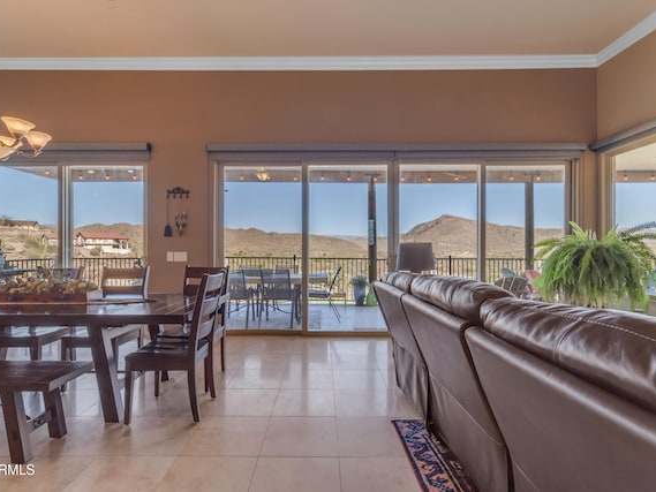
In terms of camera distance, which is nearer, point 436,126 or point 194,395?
point 194,395

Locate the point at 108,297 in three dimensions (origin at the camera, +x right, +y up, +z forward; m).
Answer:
(-1.94, -0.46, 3.11)

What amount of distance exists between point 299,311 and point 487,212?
9.32 ft

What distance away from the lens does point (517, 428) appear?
3.71 feet

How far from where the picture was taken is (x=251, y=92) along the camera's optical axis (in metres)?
4.62

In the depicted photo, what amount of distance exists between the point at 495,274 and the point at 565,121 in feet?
7.07

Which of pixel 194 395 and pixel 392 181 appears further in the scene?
pixel 392 181

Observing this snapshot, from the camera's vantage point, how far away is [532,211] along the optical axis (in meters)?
4.78

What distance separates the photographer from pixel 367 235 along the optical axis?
4788mm

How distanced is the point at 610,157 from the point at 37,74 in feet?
24.2

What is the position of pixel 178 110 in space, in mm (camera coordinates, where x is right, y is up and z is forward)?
(-1960, 1780, 4616)

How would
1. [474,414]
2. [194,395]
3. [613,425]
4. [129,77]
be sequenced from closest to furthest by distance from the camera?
[613,425]
[474,414]
[194,395]
[129,77]

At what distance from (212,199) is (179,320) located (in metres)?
2.76

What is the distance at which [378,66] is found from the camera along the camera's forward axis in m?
4.61

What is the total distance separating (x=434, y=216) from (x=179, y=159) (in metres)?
3.46

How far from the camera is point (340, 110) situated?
15.2 feet

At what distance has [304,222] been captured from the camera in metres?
4.76

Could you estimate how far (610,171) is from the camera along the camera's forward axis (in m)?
4.51

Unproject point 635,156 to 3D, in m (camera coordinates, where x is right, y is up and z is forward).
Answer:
(3.57, 1.04, 4.19)

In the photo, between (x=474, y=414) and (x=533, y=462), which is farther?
(x=474, y=414)

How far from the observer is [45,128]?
4.55 m

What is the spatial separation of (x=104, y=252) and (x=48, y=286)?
235 cm

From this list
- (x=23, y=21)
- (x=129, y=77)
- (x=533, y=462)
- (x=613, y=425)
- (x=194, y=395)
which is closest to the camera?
(x=613, y=425)
